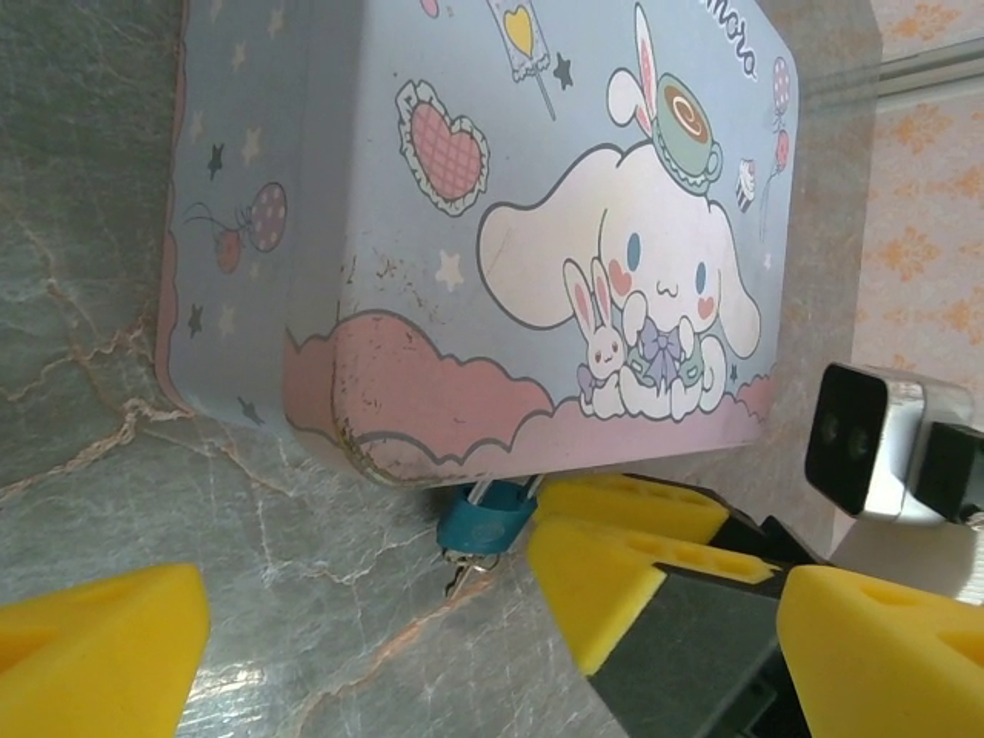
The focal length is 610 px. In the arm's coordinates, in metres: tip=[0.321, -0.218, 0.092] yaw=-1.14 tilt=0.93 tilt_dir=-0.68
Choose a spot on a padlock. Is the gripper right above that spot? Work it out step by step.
Padlock: at (489, 523)
Going straight down, the gripper lands at: (239, 497)
Offset right in the image: about 0.060 m
Offset up in the image: about -0.016 m
Image right, in the arm's axes = (cos(yaw), sin(yaw)) = (cos(-1.14), sin(-1.14)) = (0.418, -0.909)
Image up, in the arm's axes = (-sin(yaw), cos(yaw)) = (0.909, 0.418)
Move = offset right * image right + offset up * image up = 0.060 * (0.418, -0.909) + (-0.016) * (0.909, 0.418) = (0.011, -0.061) m
New position = tip + move = (0.321, -0.218) + (0.011, -0.061) = (0.332, -0.279) m
Distance to move = sqrt(0.011^2 + (-0.061)^2) = 0.062 m
Lined up (within 0.02 m)? 0.062 >= 0.02, so no
